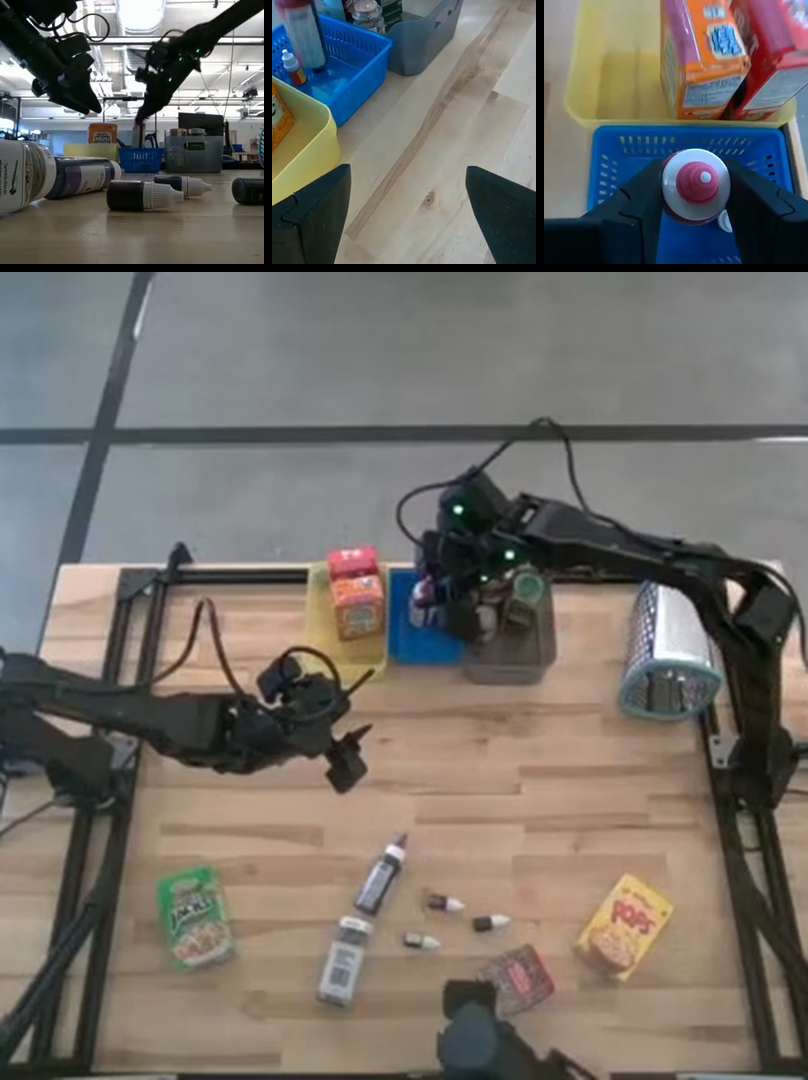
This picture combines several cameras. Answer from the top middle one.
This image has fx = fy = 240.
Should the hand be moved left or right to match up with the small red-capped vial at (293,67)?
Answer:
left
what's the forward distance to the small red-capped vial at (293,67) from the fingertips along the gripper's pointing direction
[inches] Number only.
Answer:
8.2
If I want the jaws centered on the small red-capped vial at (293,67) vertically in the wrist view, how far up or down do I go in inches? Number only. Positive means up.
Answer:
1.2
